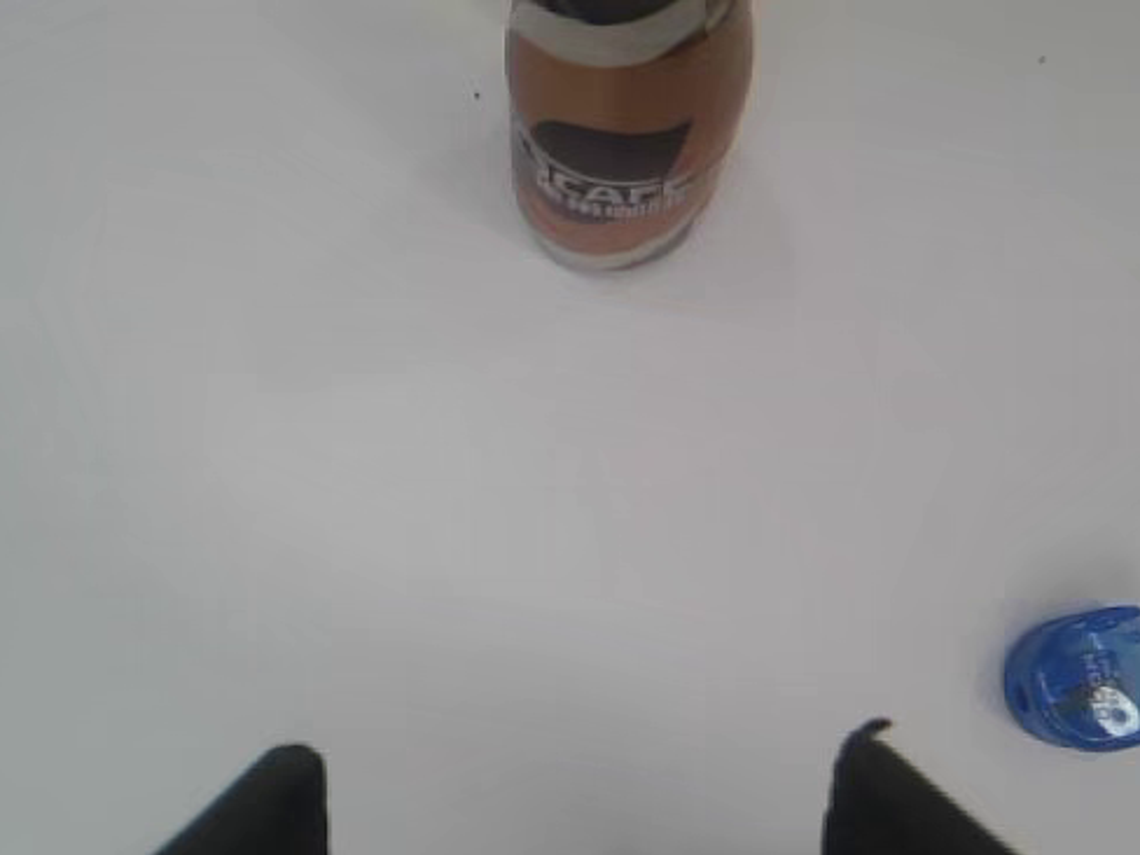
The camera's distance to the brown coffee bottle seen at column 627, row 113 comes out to 24 cm.
